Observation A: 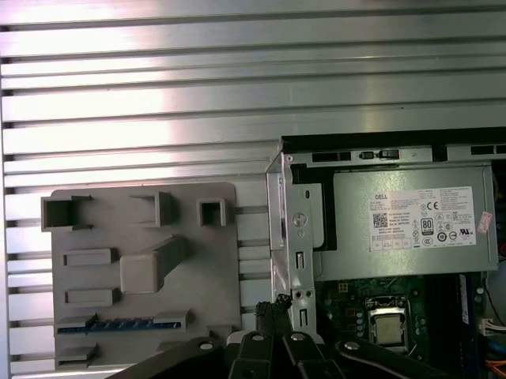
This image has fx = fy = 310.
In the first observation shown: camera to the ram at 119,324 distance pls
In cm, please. ~35.1 centimetres.
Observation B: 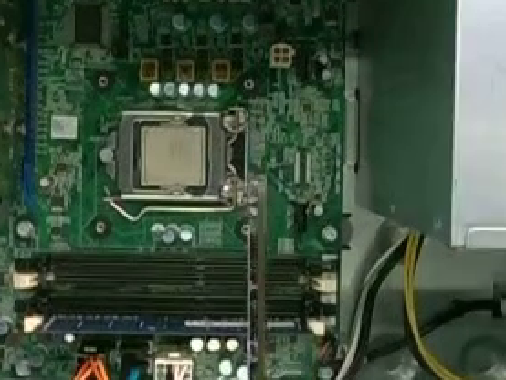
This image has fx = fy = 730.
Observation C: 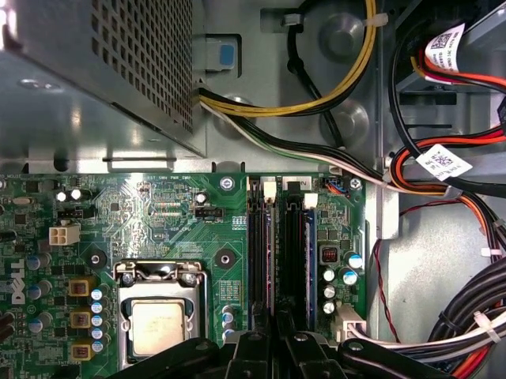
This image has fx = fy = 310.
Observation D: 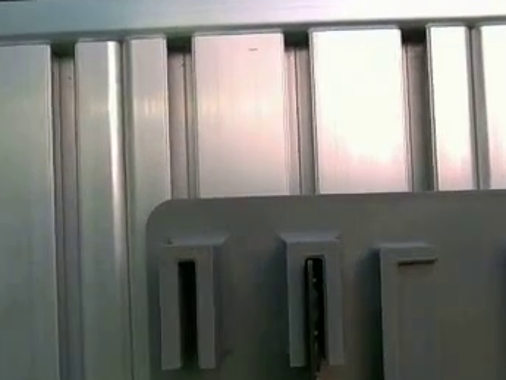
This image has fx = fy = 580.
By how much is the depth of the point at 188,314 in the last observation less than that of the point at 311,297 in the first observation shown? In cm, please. 3.6 centimetres.
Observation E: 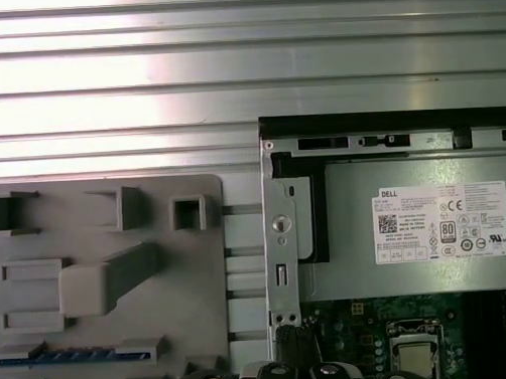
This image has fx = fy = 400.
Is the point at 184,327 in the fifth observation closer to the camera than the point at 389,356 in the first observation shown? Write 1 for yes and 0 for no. 0
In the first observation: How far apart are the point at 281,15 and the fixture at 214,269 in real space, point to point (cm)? ~32.3 centimetres.
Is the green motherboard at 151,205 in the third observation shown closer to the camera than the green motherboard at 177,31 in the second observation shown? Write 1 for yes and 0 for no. 1
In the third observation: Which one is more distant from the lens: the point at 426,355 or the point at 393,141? The point at 393,141.
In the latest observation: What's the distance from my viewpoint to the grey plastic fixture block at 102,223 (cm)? ~37.6 centimetres.
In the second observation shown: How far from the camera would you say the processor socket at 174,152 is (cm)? ~36.3 centimetres.
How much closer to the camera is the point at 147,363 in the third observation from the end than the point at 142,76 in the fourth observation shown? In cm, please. 11.6 centimetres.
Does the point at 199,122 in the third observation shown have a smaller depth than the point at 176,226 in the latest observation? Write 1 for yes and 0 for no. 1
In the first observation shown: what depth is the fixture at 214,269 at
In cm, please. ~37.0 centimetres.
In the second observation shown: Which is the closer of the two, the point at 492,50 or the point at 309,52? The point at 492,50.
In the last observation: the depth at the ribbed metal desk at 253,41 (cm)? ~38.4 centimetres.
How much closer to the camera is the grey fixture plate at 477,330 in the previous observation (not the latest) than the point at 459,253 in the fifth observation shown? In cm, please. 3.7 centimetres.
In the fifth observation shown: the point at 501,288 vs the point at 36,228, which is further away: The point at 36,228.
